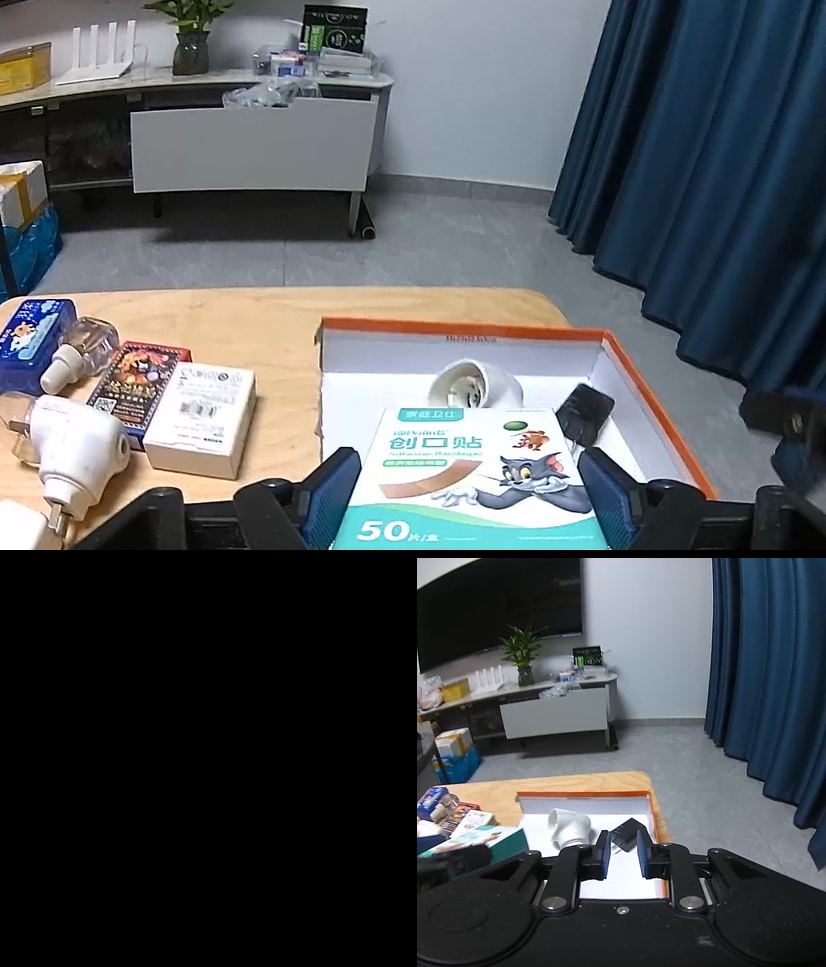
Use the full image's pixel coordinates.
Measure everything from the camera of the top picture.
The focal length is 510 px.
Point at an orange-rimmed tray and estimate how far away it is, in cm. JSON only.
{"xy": [656, 403], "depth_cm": 35.3}
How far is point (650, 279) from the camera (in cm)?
138.4
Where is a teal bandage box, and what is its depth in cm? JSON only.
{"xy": [473, 477], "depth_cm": 12.4}
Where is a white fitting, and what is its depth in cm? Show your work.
Location: (475, 388)
Edges: (433, 382), (521, 385)
Span in the image = sqrt((521 - 433)^2 + (385 - 382)^2) = 88 px
Actual span: about 5.7 cm
Depth = focal length * actual span / span in the image = 510 * 5.7 / 88 = 33.0 cm
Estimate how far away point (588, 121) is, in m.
1.555
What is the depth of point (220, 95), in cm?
105.2
